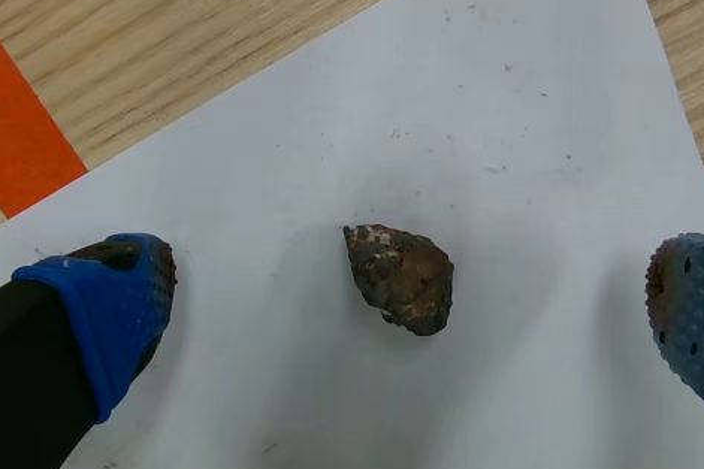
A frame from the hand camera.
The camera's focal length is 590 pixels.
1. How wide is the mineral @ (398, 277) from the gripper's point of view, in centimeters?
2.0 cm
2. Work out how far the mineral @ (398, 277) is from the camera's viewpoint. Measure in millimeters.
108 mm
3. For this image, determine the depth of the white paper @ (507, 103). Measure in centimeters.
12.5 cm
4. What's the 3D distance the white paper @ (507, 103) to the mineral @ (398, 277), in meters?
0.047 m
